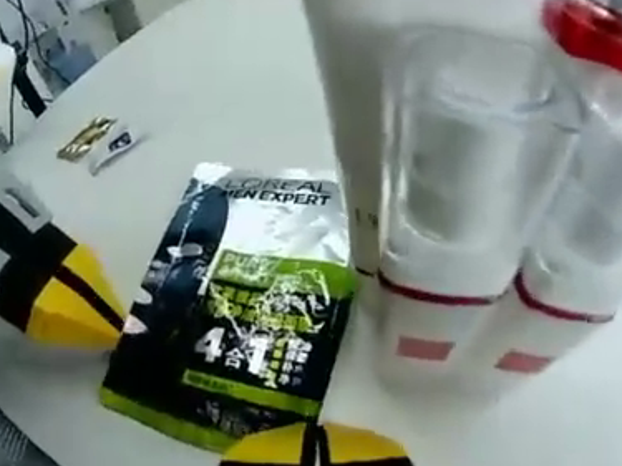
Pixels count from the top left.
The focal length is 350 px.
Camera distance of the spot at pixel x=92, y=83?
about 43.5 cm
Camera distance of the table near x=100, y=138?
about 30.0 cm
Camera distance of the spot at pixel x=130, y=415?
about 13.0 cm
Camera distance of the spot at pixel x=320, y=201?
about 19.0 cm
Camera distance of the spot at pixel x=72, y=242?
about 15.3 cm
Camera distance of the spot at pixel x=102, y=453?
about 12.0 cm
